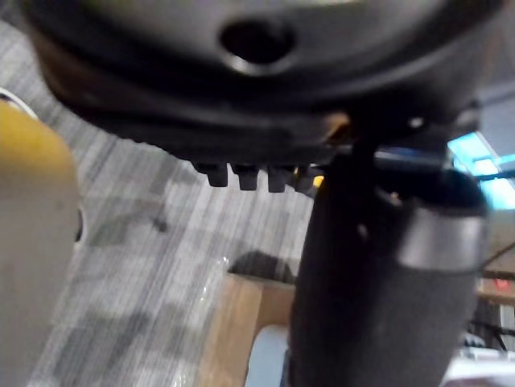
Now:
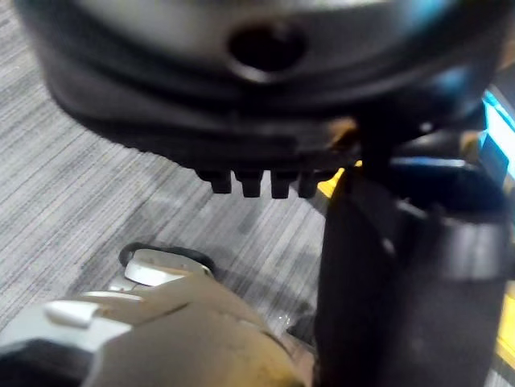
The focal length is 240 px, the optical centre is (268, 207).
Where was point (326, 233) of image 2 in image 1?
on the gripper
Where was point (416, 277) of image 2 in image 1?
on the gripper
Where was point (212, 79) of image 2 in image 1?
moved
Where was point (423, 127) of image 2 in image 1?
on the gripper
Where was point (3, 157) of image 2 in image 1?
out of view
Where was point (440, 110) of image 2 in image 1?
on the gripper
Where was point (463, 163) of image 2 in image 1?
moved
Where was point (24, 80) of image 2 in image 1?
out of view
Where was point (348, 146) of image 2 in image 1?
on the gripper
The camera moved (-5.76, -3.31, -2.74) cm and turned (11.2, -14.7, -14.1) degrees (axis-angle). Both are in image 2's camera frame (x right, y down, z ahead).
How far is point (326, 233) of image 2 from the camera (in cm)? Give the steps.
In image 1: it moves with the camera, so can't triangulate
Estimated depth: about 6.3 cm
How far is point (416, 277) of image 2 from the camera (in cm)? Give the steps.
In image 1: it moves with the camera, so can't triangulate
Estimated depth: about 4.3 cm
